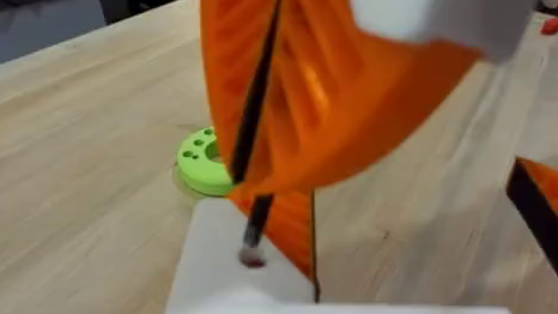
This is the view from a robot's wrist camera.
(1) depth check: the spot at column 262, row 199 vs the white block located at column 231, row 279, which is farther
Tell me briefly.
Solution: Probably the spot at column 262, row 199.
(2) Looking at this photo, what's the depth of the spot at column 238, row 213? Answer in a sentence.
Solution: It's 14.1 centimeters away.
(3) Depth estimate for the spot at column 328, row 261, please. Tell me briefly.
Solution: 35.0 centimeters or so.
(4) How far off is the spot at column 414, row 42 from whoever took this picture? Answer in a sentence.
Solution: I'd say 7.8 centimeters.
